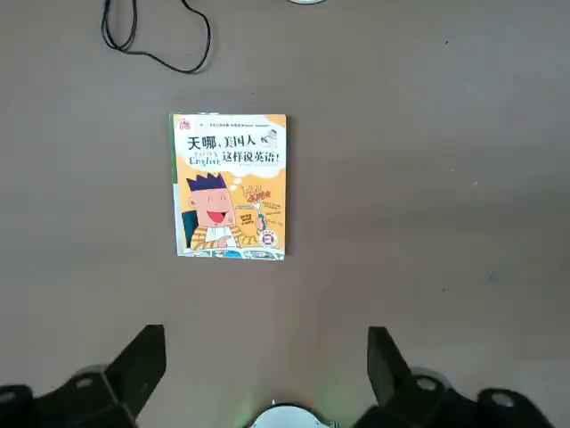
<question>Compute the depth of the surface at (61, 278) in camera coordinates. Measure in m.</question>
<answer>0.64 metres</answer>
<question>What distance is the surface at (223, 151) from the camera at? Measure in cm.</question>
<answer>55 centimetres</answer>
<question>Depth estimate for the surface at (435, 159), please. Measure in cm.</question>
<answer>56 centimetres</answer>
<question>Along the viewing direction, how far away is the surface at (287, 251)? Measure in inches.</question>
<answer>24 inches</answer>
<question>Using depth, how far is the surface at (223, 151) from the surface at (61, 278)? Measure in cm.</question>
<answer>40 centimetres</answer>
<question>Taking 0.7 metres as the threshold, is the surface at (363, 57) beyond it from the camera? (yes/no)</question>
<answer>no</answer>
